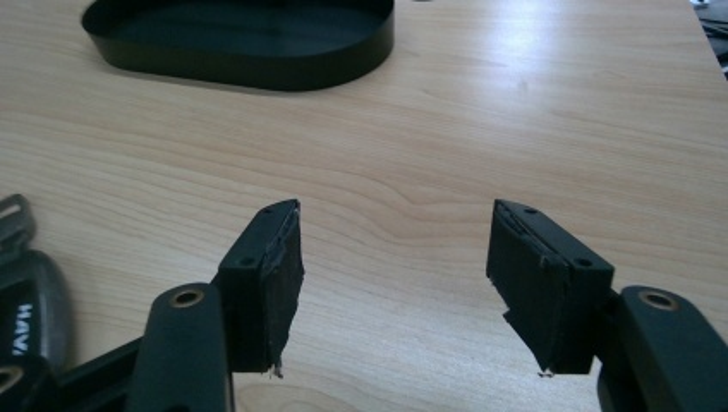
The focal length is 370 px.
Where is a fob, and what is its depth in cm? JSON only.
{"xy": [26, 301], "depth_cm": 17.1}
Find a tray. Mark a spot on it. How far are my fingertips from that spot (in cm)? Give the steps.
Where the fingertips would meet: at (392, 227), depth ≈ 11.2 cm
Tray: at (249, 43), depth ≈ 34.4 cm
Ahead = object depth - fingertip depth = 34.4 - 11.2 = 23.2 cm
Right of the fingertips ≈ -11.4 cm
Down from the fingertips ≈ -15.6 cm
Total distance = √(ahead² + right² + down²) = √(23.2² + (-11.4)² + (-15.6)²) = 30.2 cm
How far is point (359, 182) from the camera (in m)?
0.23
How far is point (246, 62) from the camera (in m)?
0.28
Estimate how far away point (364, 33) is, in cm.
33.9
